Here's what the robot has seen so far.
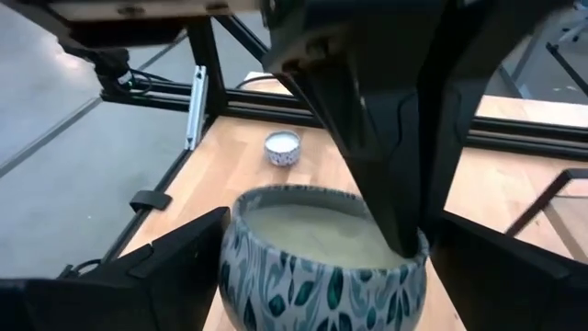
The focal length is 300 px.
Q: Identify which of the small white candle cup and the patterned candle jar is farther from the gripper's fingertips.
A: the small white candle cup
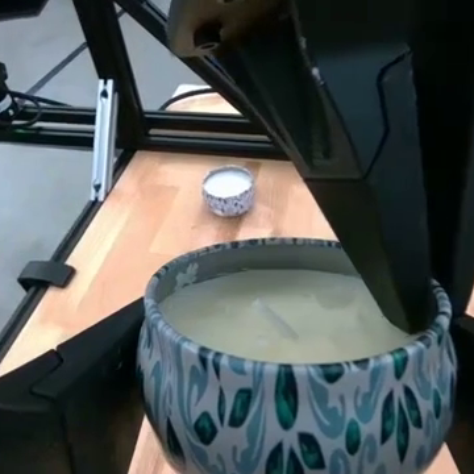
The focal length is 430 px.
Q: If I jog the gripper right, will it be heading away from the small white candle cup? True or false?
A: true
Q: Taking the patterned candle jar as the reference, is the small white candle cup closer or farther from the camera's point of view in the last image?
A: farther
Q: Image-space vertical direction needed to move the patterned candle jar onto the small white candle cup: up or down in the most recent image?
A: up
